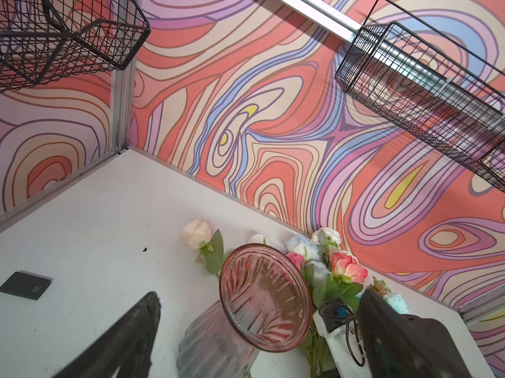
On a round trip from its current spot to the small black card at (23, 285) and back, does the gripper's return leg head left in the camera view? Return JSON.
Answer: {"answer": "no"}
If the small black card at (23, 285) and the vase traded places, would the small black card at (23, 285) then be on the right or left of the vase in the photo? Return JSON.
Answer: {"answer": "right"}
